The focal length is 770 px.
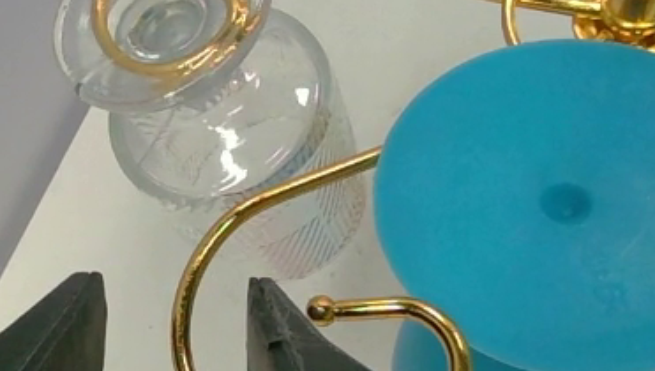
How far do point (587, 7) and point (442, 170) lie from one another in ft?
0.188

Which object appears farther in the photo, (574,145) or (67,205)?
(67,205)

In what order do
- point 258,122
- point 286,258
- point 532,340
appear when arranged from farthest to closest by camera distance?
point 286,258
point 258,122
point 532,340

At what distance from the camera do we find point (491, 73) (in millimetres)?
175

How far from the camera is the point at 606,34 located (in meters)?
0.187

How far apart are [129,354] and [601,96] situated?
16.09 inches

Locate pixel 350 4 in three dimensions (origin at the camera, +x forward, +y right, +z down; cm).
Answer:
(61.7, 1.6, -14.2)

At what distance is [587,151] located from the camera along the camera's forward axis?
0.539 ft

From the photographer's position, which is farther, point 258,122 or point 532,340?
point 258,122

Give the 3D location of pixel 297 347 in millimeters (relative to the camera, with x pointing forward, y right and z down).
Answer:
(102, -4, 21)

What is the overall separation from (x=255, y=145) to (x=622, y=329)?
97mm

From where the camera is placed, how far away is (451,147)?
168 millimetres

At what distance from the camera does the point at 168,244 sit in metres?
0.541

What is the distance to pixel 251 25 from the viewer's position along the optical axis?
17.9 centimetres

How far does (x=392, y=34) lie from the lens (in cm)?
59.6

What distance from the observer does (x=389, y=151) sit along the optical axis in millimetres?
168

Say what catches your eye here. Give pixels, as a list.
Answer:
- blue glass (587, 204)
- clear wine glass (198, 96)
